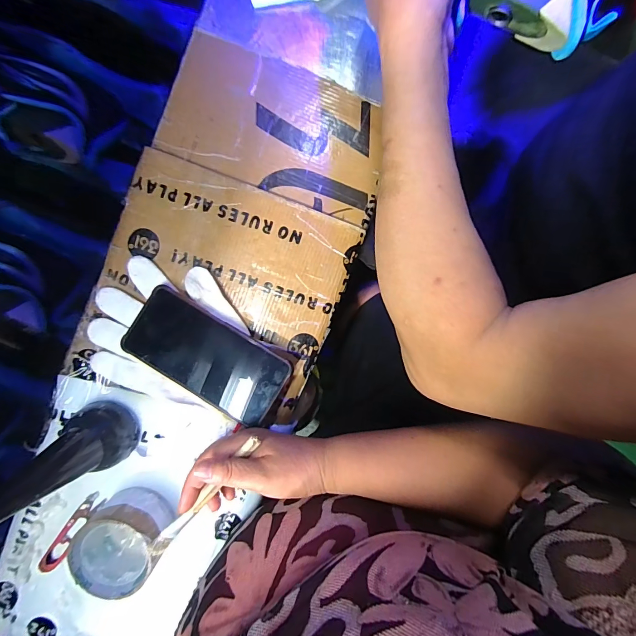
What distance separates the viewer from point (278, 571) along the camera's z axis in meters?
0.29

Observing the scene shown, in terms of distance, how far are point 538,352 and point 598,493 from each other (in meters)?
0.11

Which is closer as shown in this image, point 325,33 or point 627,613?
point 627,613

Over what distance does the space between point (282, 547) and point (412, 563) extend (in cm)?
13.4

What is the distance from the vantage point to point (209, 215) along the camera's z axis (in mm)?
372

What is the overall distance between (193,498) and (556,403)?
29.0cm

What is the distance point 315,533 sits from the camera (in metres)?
0.31

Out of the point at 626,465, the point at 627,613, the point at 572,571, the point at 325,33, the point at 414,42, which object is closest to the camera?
the point at 627,613

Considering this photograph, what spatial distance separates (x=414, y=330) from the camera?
24.5cm

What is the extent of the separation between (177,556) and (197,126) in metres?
0.53

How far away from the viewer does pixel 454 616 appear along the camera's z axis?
0.17m

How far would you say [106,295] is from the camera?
375mm

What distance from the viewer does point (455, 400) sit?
0.26m

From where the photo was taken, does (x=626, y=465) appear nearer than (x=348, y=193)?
Yes

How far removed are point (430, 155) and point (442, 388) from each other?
0.531ft

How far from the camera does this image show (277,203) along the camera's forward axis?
366 millimetres

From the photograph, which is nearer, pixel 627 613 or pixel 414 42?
pixel 627 613

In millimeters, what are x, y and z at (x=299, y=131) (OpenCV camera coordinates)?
(-19, -193, 365)

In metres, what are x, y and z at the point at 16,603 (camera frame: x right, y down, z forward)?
(-0.353, 0.334, 0.412)

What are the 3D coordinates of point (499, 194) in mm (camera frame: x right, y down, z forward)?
(232, -158, 452)

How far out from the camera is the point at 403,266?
0.24 metres

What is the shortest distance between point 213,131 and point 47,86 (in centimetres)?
20.0

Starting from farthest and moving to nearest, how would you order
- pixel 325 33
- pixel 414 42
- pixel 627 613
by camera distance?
pixel 325 33 > pixel 414 42 > pixel 627 613
